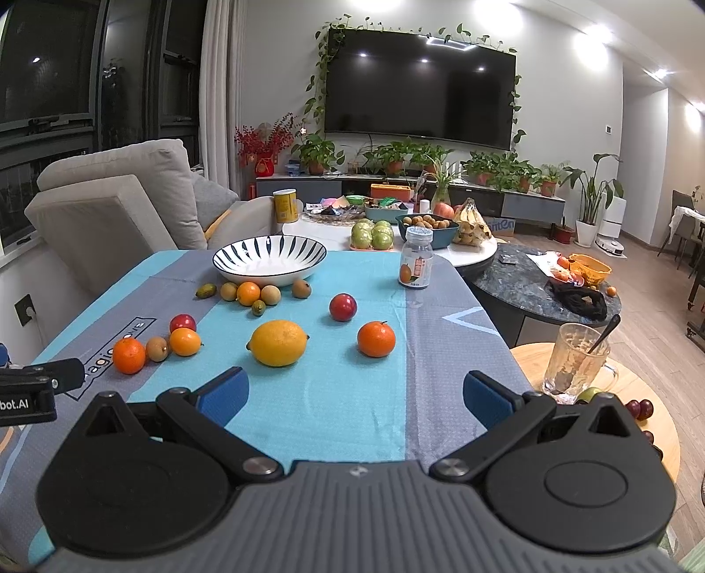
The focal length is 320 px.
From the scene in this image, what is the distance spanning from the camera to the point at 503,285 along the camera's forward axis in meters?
0.991

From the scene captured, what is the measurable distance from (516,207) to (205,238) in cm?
262.2

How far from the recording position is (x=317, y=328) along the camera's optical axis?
389 mm

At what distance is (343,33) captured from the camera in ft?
6.860

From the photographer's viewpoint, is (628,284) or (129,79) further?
(628,284)

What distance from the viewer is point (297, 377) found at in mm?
307

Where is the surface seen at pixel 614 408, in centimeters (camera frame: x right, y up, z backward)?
(7.1, -3.2, -6.5)

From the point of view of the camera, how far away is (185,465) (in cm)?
5.0

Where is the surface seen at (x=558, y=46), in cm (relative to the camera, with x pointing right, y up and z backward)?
(201.1, 243.7, -206.3)

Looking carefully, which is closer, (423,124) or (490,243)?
(490,243)

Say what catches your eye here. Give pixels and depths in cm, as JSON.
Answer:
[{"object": "empty striped bowl", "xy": [270, 259], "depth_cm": 55.8}, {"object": "tangerine", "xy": [376, 339], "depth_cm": 33.1}, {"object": "spoon", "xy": [606, 332], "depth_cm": 37.9}, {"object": "yellow lemon", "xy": [278, 343], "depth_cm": 30.3}, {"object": "small bottle", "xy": [417, 264], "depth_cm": 47.4}]

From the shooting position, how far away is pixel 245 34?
2054 millimetres

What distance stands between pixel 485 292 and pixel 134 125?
6.855 feet

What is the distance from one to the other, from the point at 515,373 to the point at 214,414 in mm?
315

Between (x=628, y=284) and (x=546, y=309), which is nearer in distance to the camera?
(x=546, y=309)

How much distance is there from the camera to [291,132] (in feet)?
8.030

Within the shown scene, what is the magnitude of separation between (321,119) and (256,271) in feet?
7.829

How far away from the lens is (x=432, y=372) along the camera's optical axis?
321 mm
